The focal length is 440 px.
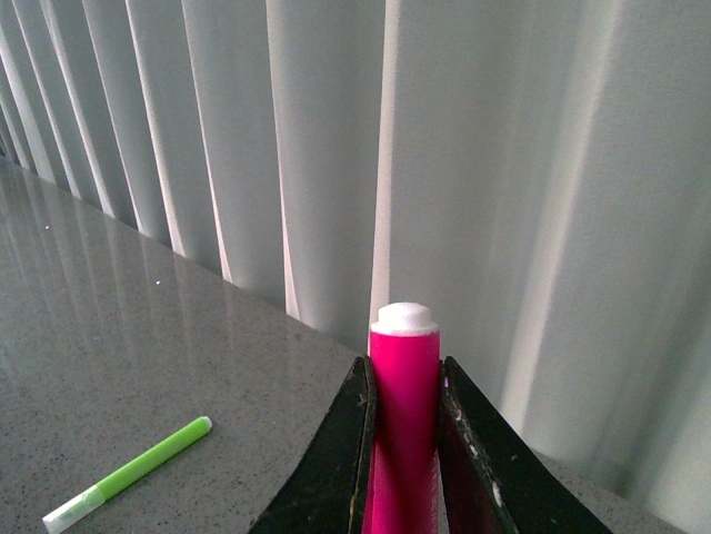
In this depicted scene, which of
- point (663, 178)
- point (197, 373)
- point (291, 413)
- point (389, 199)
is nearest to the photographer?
point (663, 178)

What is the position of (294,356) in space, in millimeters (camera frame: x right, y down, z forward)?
(-71, 98, 514)

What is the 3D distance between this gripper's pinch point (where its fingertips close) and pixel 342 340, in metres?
0.47

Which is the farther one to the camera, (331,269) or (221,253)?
(221,253)

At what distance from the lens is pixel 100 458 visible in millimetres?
372

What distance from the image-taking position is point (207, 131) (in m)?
0.55

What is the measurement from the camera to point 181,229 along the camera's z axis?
0.72 meters

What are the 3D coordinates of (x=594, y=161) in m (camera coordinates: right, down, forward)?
(0.147, -0.068, 0.271)

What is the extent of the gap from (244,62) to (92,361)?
37.6cm

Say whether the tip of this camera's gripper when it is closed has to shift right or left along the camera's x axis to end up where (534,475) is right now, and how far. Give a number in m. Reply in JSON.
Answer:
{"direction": "right", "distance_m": 0.018}

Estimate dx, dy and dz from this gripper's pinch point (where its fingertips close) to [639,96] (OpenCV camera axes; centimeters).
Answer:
(15.5, -12.3, 15.1)

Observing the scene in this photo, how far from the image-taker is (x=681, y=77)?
0.24 m

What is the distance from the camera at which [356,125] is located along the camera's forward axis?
438 millimetres

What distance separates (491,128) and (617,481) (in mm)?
327

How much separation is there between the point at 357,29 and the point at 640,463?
1.465 feet

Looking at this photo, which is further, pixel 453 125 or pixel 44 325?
pixel 44 325

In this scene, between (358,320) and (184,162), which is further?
(184,162)

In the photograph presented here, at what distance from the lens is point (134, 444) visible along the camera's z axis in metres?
0.39

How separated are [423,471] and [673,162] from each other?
276 mm

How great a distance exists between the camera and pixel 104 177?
86.3cm

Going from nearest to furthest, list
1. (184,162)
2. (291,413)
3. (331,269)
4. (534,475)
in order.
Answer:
1. (534,475)
2. (291,413)
3. (331,269)
4. (184,162)

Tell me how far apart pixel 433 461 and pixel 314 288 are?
464 millimetres

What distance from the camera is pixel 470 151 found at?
371 millimetres

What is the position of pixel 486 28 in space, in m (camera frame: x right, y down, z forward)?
(0.097, -0.181, 0.326)

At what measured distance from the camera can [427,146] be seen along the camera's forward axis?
36.9 centimetres

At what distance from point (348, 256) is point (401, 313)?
42.4 centimetres

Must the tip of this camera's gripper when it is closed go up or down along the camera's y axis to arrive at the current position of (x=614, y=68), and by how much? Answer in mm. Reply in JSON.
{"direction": "up", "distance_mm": 137}
